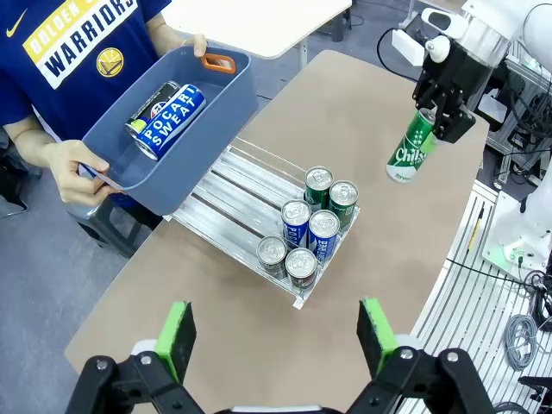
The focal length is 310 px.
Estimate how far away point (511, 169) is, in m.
1.624
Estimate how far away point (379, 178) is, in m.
0.707
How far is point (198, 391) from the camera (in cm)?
52.9
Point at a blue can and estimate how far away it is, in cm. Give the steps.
Location: (296, 210)
Edge pixels: (284, 224), (307, 224)
Size in pixels = 307 - 284 = 23 px
Actual size: about 3.9 cm
Depth = focal length * actual size / size in pixels = 310 * 3.9 / 23 = 52.6 cm
